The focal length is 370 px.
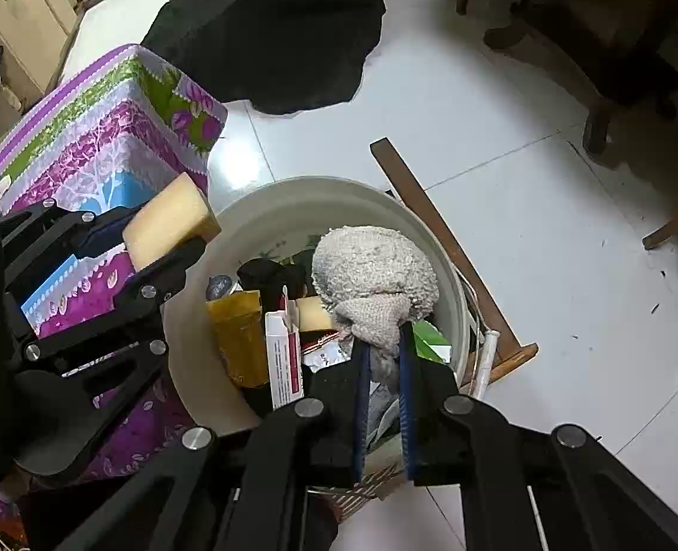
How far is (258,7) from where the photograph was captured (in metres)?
0.80

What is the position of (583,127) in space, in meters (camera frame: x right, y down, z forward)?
(0.683, -0.414, 0.791)

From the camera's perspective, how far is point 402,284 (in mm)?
170

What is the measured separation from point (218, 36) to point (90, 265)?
2.817ft

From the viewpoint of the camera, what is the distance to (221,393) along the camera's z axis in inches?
12.13

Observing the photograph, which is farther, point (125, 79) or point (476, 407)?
point (125, 79)

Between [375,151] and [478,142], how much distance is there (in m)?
0.38

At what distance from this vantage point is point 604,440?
1.826ft

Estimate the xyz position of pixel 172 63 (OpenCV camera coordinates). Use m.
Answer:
(-0.525, -0.617, 0.873)

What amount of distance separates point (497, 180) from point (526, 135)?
0.18m

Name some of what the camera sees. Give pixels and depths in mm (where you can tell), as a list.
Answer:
- bunched grey-white cloth (375, 273): 170 mm
- white-and-red carton (284, 356): 272 mm
- wooden strip (460, 258)

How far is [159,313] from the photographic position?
0.14 m

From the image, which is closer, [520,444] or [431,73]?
[520,444]

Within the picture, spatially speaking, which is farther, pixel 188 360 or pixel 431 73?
pixel 431 73

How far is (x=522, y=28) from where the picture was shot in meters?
0.78

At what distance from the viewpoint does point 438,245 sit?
25.8 centimetres

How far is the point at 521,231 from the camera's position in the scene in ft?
2.40

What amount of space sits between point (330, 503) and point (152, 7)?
2362mm
